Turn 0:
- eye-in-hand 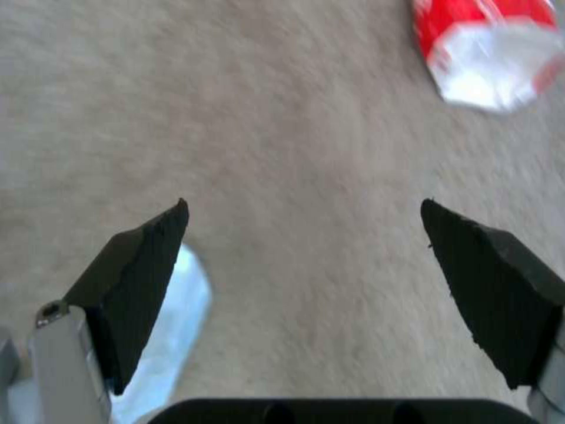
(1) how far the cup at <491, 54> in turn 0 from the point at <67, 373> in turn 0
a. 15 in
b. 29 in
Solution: a
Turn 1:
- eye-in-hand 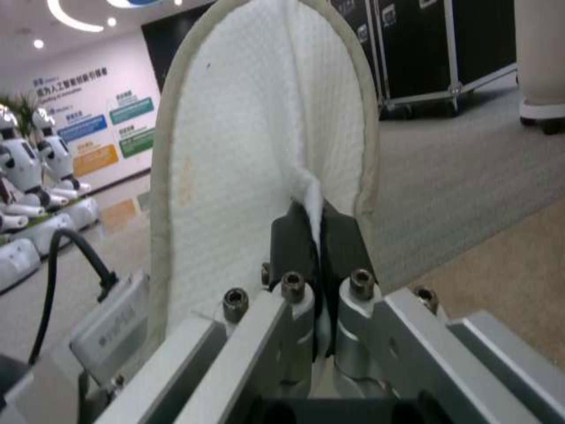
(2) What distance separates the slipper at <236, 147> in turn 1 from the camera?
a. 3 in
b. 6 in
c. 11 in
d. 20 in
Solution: b
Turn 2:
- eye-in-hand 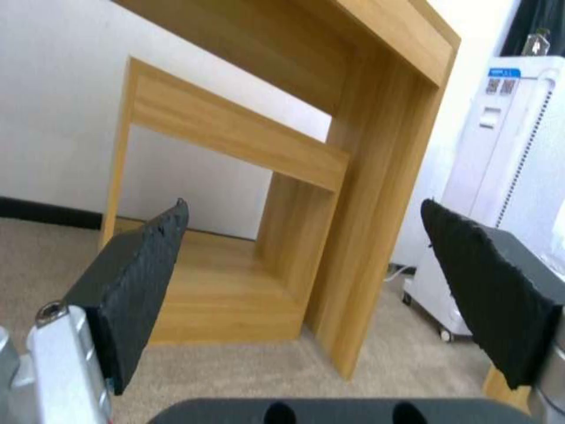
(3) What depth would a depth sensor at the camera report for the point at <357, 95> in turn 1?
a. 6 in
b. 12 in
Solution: a
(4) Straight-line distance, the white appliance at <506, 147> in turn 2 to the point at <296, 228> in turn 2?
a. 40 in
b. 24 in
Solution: a
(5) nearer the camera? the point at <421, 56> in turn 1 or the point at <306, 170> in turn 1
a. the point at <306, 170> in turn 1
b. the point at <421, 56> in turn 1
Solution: a
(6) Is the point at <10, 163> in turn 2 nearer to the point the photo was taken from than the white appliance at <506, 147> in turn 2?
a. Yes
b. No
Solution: a
